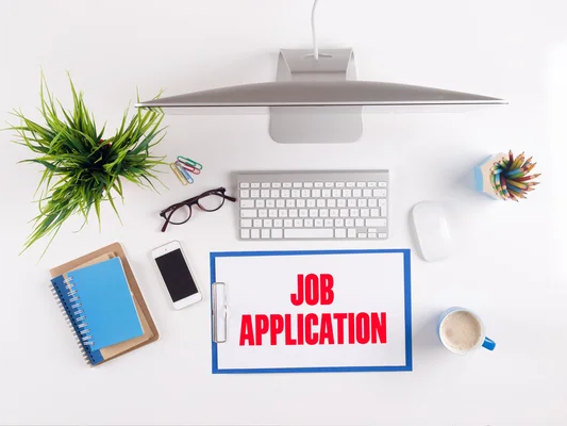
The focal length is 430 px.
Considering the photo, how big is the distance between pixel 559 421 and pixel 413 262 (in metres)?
0.51

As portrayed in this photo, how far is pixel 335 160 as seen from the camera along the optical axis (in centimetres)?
100

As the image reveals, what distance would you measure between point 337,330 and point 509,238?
0.46 m

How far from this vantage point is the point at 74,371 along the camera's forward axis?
3.33ft

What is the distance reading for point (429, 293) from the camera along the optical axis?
1007 mm

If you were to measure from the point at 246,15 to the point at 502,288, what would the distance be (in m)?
0.87

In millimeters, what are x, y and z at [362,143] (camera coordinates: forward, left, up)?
(992, -182, 161)

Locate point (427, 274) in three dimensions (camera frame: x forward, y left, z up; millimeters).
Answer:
(1004, -337, -143)

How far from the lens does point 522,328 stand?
3.30ft

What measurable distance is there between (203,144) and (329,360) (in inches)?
23.0

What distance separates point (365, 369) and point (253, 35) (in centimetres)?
82

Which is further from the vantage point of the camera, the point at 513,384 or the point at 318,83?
the point at 513,384

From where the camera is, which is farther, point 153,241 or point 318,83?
point 153,241

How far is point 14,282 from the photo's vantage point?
3.33ft

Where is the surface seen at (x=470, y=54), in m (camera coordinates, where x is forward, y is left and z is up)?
(0.98, -0.43, 0.36)

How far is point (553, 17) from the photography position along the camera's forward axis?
979 mm

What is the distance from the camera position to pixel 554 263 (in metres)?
1.00

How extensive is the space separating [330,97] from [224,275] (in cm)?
50

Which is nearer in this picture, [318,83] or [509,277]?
[318,83]

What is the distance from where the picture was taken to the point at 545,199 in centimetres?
100

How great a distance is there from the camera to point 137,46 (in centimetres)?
99
